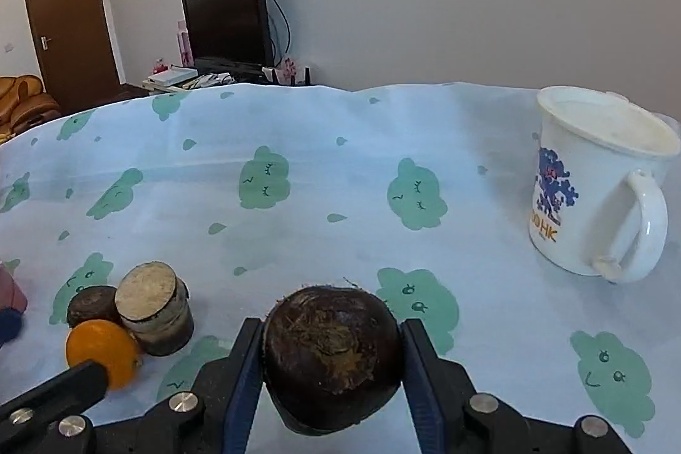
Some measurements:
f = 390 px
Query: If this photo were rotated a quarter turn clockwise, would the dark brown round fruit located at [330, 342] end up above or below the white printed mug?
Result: Above.
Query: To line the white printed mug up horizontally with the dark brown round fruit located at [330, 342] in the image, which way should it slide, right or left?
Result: Left.
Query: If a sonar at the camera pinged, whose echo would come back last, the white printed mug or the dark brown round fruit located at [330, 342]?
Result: The white printed mug.
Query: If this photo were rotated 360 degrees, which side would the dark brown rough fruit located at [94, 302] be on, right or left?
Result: Left.
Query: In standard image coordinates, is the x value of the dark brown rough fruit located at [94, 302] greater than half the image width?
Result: No.
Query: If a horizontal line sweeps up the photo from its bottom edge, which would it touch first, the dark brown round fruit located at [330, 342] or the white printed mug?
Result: The dark brown round fruit.
